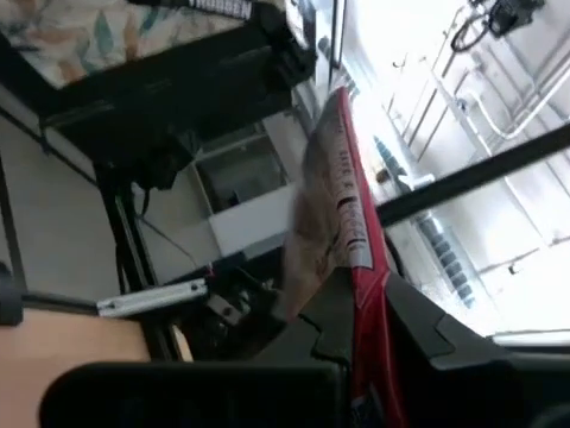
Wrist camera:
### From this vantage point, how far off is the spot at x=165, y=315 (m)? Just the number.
0.58

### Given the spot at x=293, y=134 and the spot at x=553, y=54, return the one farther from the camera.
spot at x=293, y=134

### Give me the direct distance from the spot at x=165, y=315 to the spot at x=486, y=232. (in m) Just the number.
3.51

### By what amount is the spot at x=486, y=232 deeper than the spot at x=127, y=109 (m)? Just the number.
0.76

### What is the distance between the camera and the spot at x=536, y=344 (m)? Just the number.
2.15

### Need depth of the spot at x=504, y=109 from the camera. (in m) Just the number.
2.66

